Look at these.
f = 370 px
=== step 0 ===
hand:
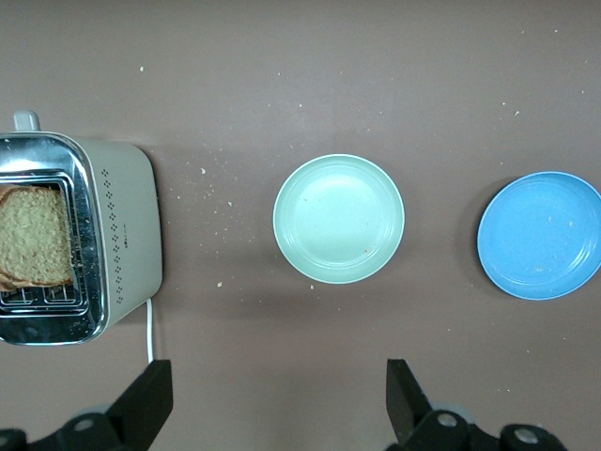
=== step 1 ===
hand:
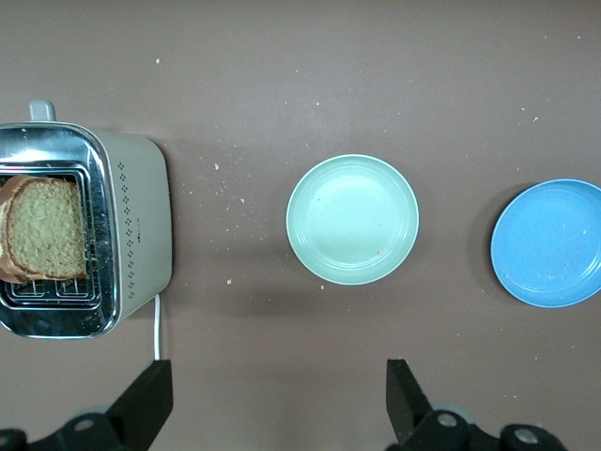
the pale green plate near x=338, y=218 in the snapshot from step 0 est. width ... 20 centimetres
